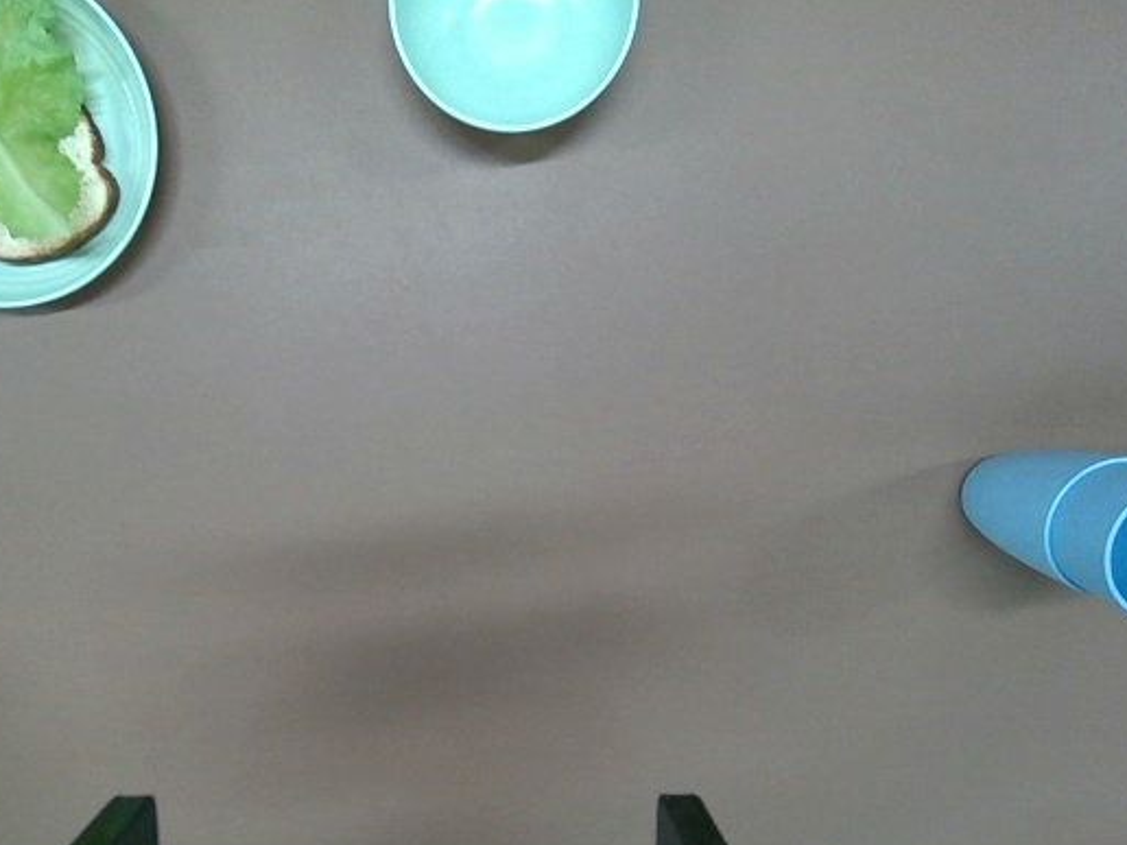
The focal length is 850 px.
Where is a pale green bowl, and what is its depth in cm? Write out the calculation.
Location: (512, 42)
Edges: (398, 46), (630, 46)
Size in pixels = 630 − 398 = 232 px
Physical size ≈ 13.1 cm
Distance from the camera = focal length × physical size ÷ size in pixels = 850 × 13.1 ÷ 232 = 48.0 cm
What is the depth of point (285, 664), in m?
0.587
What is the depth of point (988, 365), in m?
0.546
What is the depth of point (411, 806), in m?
0.609
